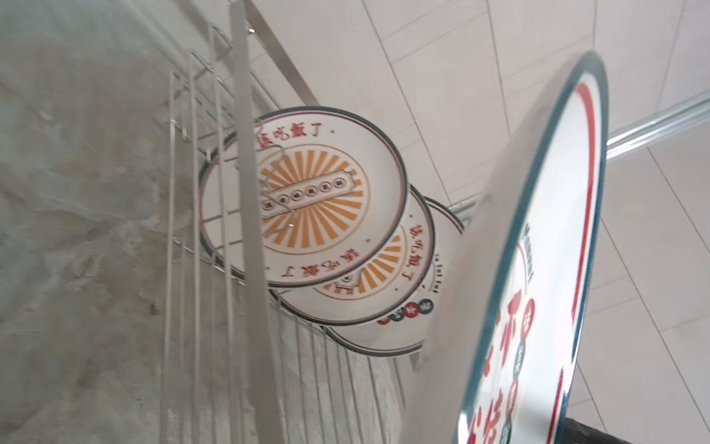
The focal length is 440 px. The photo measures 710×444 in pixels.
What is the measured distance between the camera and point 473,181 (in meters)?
0.83

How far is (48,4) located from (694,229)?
887mm

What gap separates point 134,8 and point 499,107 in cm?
49.7

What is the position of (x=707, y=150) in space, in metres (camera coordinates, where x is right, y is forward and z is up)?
(0.620, 0.752, 0.114)

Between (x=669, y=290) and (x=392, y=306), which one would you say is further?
(x=669, y=290)

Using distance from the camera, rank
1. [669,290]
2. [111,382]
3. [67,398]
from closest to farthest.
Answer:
[67,398], [111,382], [669,290]

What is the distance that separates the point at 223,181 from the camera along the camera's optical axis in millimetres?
384

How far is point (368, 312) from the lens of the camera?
0.40 meters

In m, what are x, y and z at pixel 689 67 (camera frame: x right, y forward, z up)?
(0.540, 0.705, 0.228)

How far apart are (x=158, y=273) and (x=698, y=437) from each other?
0.76 m

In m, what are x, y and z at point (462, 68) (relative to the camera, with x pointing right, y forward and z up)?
(0.148, 0.617, 0.192)

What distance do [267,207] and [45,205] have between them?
0.15m

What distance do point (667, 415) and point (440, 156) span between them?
524mm

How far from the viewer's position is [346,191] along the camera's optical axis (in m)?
0.38

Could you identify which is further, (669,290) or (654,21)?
(669,290)

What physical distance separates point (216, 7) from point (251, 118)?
0.26 meters

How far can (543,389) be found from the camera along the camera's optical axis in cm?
18.3

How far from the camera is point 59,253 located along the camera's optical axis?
25.6 cm

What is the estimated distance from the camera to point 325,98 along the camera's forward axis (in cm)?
61.3

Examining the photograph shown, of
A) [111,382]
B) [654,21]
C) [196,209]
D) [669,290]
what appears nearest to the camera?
[111,382]

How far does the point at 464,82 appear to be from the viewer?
2.087 feet

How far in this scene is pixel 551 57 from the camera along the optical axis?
631mm

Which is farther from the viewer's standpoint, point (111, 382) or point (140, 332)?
point (140, 332)
